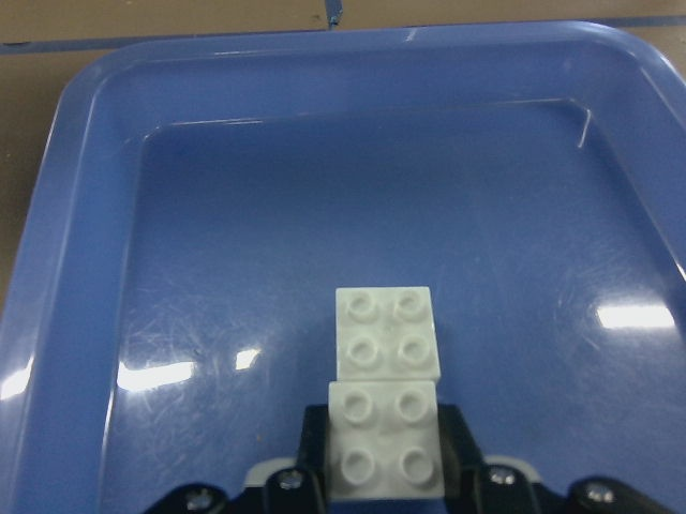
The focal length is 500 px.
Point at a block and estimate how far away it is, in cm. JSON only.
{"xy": [384, 323], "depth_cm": 16.1}
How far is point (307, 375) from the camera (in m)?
0.173
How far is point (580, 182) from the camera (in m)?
0.224
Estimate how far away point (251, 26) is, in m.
0.285
